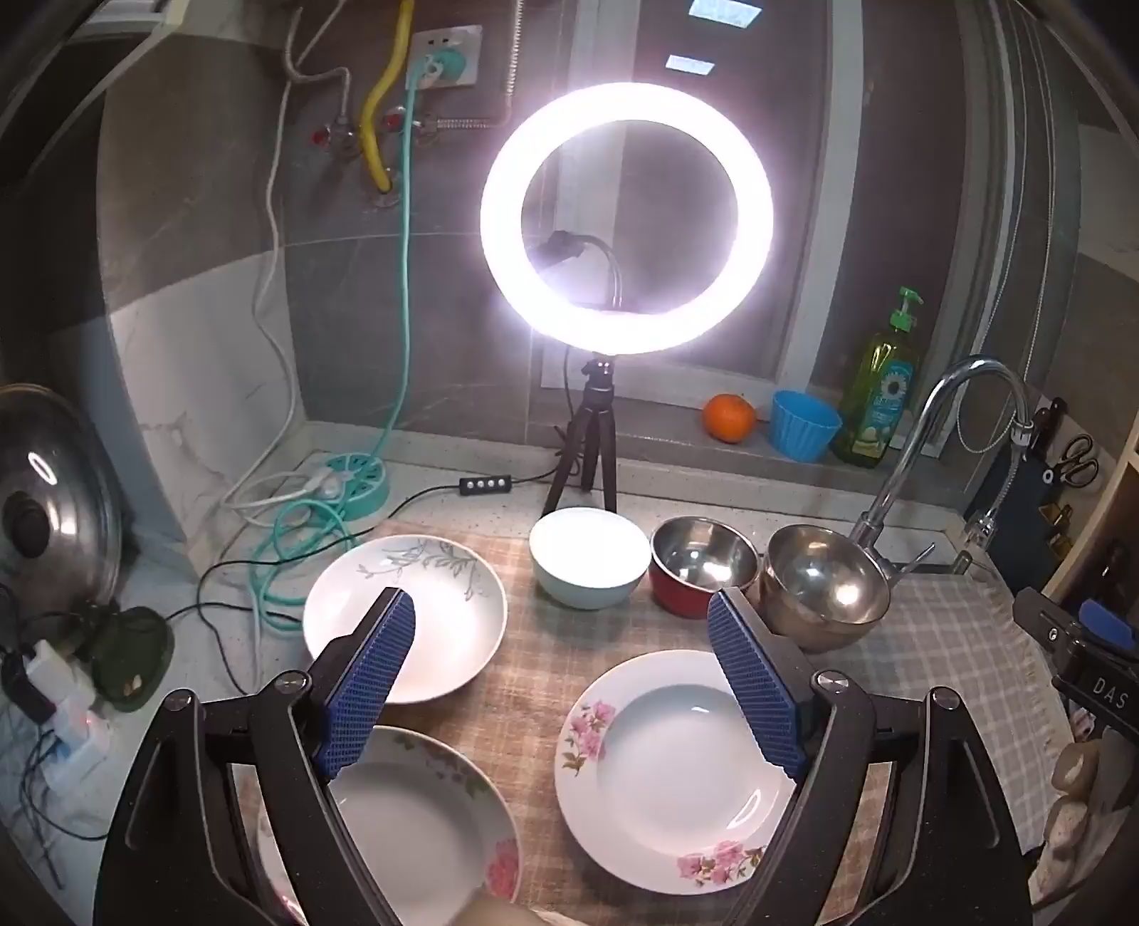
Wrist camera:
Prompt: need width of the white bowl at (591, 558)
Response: 10.5 centimetres

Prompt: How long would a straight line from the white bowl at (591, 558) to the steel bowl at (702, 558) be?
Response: 13.6 centimetres

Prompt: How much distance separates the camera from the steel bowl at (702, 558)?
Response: 43.5 centimetres

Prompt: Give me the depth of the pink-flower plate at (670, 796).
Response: 24.6 centimetres

